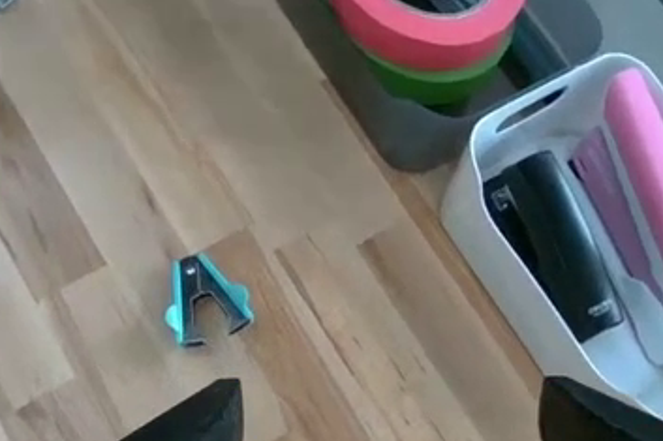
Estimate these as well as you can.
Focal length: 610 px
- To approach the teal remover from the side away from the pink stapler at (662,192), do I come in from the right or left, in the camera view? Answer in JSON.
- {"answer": "left"}
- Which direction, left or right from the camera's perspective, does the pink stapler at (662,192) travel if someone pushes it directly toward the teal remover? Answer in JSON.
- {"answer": "left"}
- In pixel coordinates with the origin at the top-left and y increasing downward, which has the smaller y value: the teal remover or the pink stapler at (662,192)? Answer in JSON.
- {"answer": "the pink stapler"}
